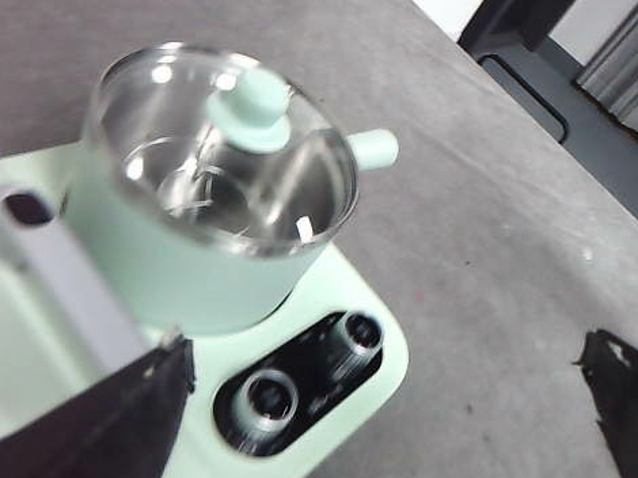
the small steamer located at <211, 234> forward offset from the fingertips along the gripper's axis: 17.6 cm.
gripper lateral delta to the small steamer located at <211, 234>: Left: 9.0 cm.
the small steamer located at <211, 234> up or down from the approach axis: Down.
